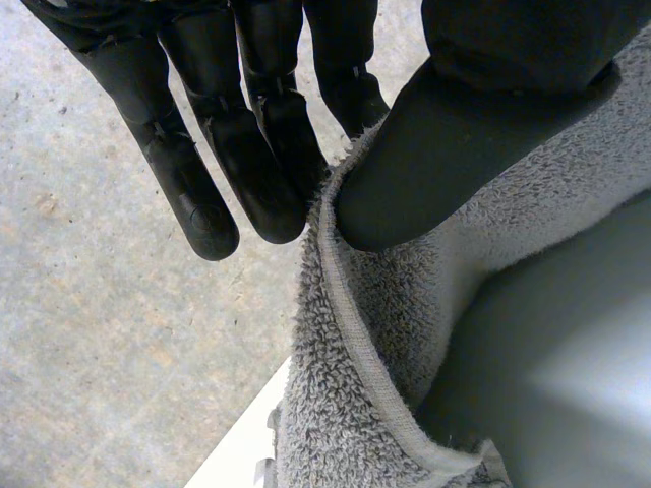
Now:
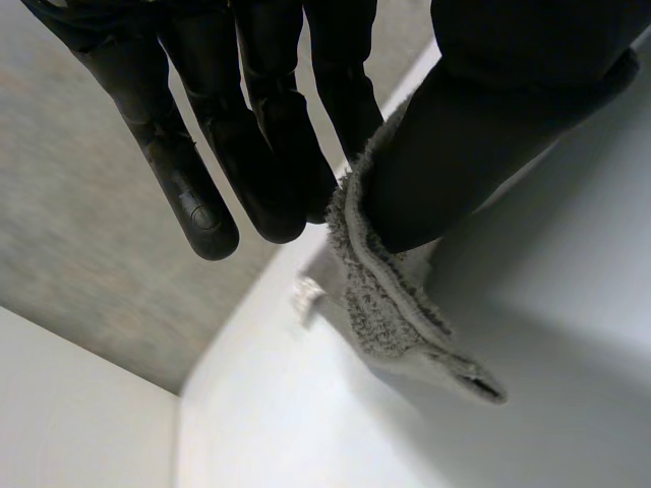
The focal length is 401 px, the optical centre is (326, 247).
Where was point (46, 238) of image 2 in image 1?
[5, 379]
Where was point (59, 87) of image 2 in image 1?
[48, 228]
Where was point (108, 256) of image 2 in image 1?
[68, 400]
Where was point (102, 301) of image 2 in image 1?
[52, 451]
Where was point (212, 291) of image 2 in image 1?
[177, 441]
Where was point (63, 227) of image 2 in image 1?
[26, 367]
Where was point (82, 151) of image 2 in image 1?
[60, 289]
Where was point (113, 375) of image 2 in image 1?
out of view
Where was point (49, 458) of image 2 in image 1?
out of view
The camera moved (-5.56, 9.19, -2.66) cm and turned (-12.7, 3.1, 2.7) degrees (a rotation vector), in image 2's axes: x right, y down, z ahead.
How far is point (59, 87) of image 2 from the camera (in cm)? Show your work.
In image 1: (48, 228)
Lens distortion: small
Without the rotation = (48, 228) rotated by (12.7, -3.1, -2.7) degrees = (2, 149)
Shift in y = 149 − 87 = 62 px
Pixels from centre = 149 − 247 = -98 px
Depth = (focal length × move down − pixels from centre × move ahead) / shift = (401 × 9.19 − (-98) × (-2.66)) / 62 = (3685.19 − 260.68) / 62 = 3424.51 / 62 = 55.2 cm
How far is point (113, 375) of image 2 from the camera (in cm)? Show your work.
In image 1: out of view, so can't triangulate
Depth by eye ≈ 58.2 cm
